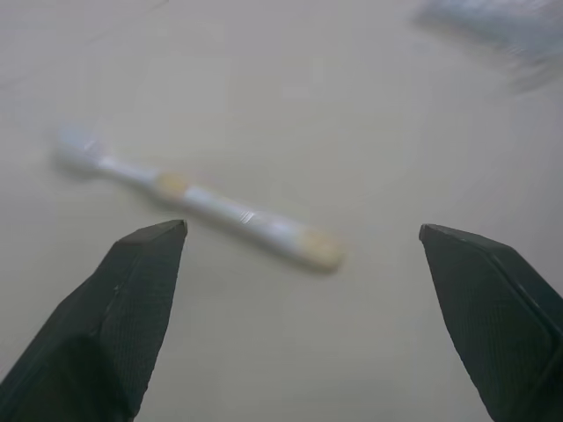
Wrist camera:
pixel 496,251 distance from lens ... 7.2 centimetres
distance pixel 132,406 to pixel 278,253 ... 12.0 centimetres
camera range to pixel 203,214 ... 18.5 centimetres
